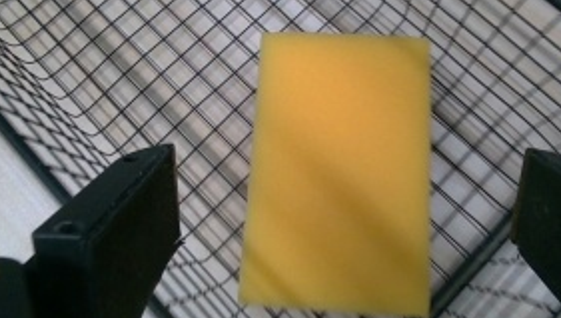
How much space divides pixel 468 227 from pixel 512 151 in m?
0.041

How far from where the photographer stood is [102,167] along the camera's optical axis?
0.207m

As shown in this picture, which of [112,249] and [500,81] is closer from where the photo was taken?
[112,249]

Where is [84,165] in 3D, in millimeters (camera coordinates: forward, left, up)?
(208, 91, -3)

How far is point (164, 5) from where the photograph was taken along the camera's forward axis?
0.220 metres

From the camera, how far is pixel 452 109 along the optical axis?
0.199 m

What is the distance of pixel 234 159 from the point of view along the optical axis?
202 mm

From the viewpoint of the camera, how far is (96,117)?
0.697ft

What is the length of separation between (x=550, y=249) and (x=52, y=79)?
0.221 meters

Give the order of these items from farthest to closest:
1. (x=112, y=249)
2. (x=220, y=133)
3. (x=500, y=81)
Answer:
(x=220, y=133)
(x=500, y=81)
(x=112, y=249)

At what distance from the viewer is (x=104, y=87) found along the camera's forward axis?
0.705 feet

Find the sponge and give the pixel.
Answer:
[338,173]

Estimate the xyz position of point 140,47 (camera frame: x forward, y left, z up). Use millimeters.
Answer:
(217, 69, 56)

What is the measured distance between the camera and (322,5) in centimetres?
21.4

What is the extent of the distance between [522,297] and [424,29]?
0.419ft

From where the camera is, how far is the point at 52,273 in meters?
0.063

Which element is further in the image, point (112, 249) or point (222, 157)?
point (222, 157)
